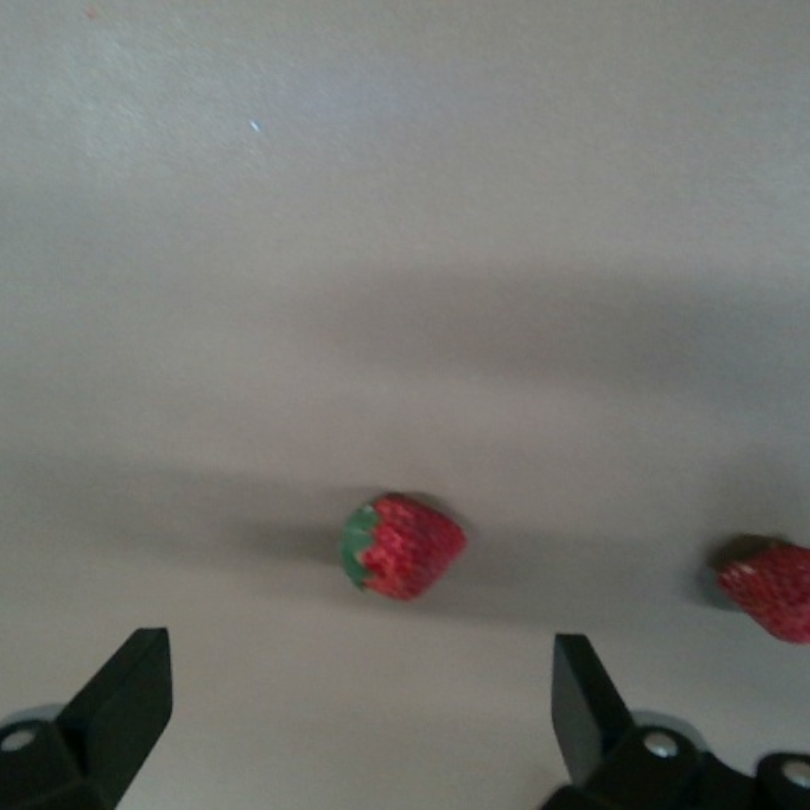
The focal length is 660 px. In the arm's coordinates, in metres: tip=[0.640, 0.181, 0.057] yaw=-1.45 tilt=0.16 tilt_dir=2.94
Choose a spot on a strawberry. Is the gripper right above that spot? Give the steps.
Strawberry: at (400, 544)
Going straight down, the gripper lands at: (381, 567)
Gap right in the picture ≈ 0.006 m
Gap up in the picture ≈ 0.006 m
Picture right, in the arm's axes = (cos(yaw), sin(yaw)) = (cos(-1.45), sin(-1.45)) = (0.121, -0.993)
Picture up, in the arm's axes = (-sin(yaw), cos(yaw)) = (0.993, 0.121)
Move = gap right × picture right + gap up × picture up = 0.006 × (0.121, -0.993) + 0.006 × (0.993, 0.121) = (0.007, -0.005) m
New position = tip + move = (0.640, 0.181) + (0.007, -0.005) = (0.647, 0.176) m
Length of the move = √(0.007² + (-0.005)²) = 0.009 m
Lined up (within 0.02 m)? 0.009 < 0.02, so yes
